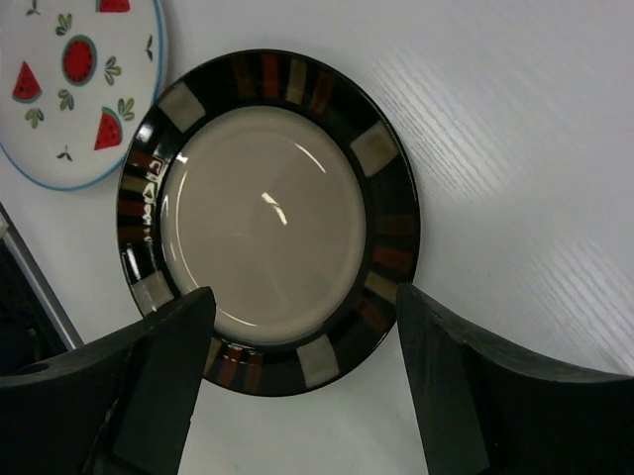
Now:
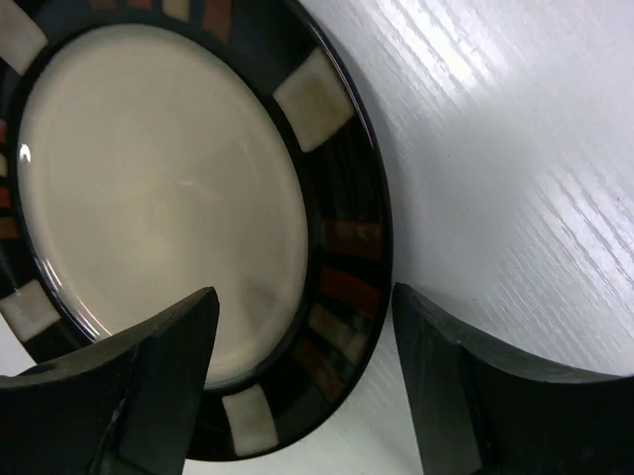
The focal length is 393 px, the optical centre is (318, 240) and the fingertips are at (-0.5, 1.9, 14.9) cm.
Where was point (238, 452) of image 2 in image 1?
[308, 385]
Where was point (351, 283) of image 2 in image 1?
[393, 255]
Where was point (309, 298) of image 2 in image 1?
[366, 269]
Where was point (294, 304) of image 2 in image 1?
[353, 275]
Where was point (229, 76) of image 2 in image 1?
[322, 135]
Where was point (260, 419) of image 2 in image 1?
[324, 359]
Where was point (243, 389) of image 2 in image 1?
[312, 340]
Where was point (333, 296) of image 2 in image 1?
[383, 263]
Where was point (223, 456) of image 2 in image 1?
[295, 390]
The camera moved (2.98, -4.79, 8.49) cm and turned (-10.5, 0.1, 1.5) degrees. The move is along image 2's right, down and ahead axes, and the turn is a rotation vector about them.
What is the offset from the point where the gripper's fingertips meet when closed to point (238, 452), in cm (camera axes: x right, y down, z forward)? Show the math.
Same point in image 1: (308, 385)
Lens distortion: small
Corrected for the turn = (308, 385) rotated by (10.5, -0.1, -1.5) degrees = (311, 308)
Parallax in y = 308 − 452 = -144 px
Pixels from centre = 308 − 240 = 68 px
Depth = (focal length × move down − pixels from centre × move ahead) ÷ parallax = (393 × (-4.79) − 68 × 8.49) ÷ (-144) = (-1882.47 − 577.32) ÷ (-144) = -2459.79 ÷ (-144) = 17.1 cm
Right of the camera ≈ -3.5 cm
Down from the camera ≈ 9.4 cm
From the fingertips = (right, down, depth) − fingertips = (-3.5, 9.4, 17.1) − (-0.5, 1.9, 14.9) = (-3.0, 7.5, 2.2) cm
Between the fingers? no
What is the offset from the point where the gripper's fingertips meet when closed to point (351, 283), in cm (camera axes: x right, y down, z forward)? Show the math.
Same point in image 1: (393, 255)
Lens distortion: small
Corrected for the turn = (393, 255) rotated by (10.5, -0.1, -1.5) degrees = (392, 181)
Parallax in y = 181 − 283 = -102 px
Pixels from centre = 181 − 240 = -59 px
Depth = (focal length × move down − pixels from centre × move ahead) ÷ parallax = (393 × (-4.79) − (-59) × 8.49) ÷ (-102) = (-1882.47 − (-500.91)) ÷ (-102) = -1381.56 ÷ (-102) = 13.5 cm
Right of the camera = (x − centre x) × depth ÷ focal length = (351 − 318) × 13.5 ÷ 393 = 1.1 cm
Down from the camera = (y − centre y) × depth ÷ focal length = (283 − 240) × 13.5 ÷ 393 = 1.5 cm
From the fingertips = (right, down, depth) − fingertips = (1.1, 1.5, 13.5) − (-0.5, 1.9, 14.9) = (1.6, -0.4, -1.4) cm
Between the fingers? maybe
